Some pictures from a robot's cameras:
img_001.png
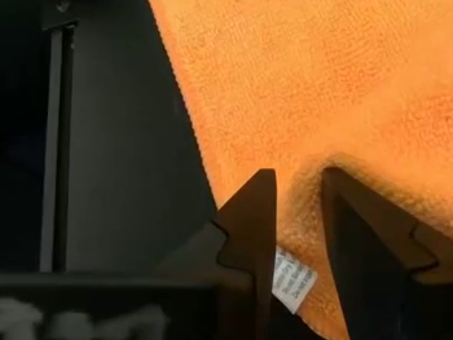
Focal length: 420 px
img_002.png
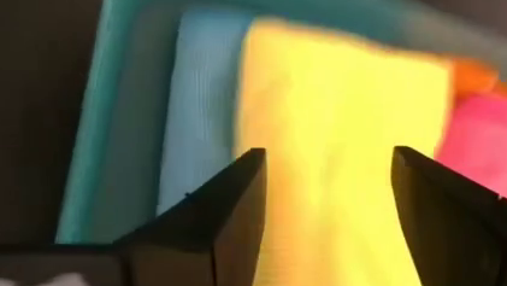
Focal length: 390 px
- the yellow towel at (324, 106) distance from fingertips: 3.0 cm
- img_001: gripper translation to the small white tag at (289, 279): Left: 0.2 cm, down: 2.3 cm, back: 0.9 cm
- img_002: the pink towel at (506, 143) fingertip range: 11.0 cm
